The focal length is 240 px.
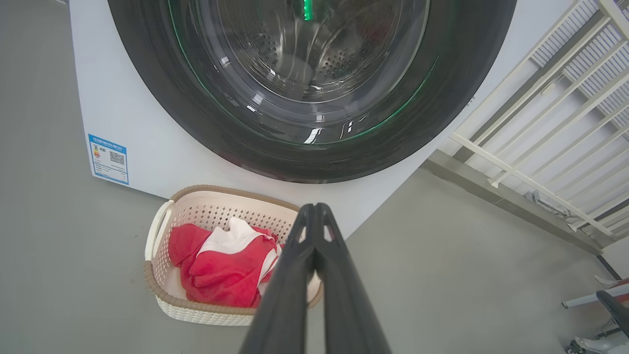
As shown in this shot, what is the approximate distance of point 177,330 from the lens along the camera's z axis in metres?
0.39

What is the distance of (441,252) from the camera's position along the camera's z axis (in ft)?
2.86

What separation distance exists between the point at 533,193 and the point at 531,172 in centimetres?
17.9

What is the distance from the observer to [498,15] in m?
0.26

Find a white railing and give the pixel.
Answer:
[540, 112]

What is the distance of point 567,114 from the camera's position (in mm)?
1256

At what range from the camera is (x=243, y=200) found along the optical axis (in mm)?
499

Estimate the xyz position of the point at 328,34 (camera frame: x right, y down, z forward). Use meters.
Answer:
(0.021, -0.204, 0.353)

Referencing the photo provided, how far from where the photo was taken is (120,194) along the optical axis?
0.51 metres

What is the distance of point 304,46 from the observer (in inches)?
14.47

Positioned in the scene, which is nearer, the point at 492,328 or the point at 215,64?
the point at 215,64

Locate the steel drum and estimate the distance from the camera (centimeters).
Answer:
(314,54), 37.4 centimeters

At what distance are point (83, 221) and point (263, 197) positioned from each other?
0.34 m

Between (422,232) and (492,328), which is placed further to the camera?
(422,232)

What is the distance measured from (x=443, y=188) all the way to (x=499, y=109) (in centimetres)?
55.9

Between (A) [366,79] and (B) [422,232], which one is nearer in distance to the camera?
(A) [366,79]

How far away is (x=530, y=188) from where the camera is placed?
1552mm

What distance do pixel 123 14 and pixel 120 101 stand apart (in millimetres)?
154

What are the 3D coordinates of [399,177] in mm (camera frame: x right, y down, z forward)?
(171, 10, 483)
